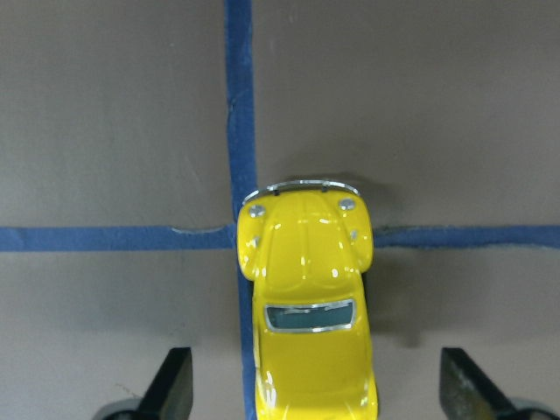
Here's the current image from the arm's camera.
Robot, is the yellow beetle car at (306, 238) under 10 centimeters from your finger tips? Yep
